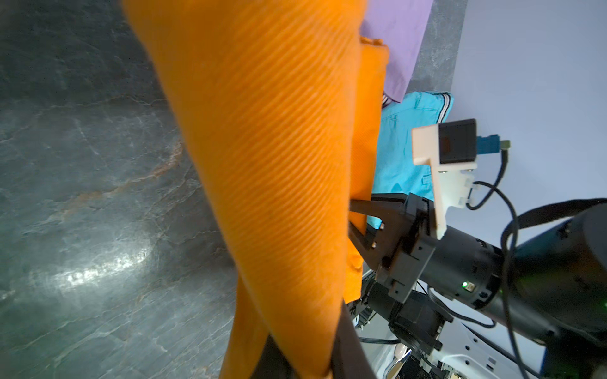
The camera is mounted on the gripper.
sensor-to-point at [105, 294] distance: 164 millimetres
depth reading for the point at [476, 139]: 159 millimetres
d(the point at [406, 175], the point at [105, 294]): 403 millimetres
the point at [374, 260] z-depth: 199 millimetres
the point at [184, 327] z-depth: 212 millimetres
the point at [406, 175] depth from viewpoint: 371 millimetres
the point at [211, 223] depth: 206 millimetres
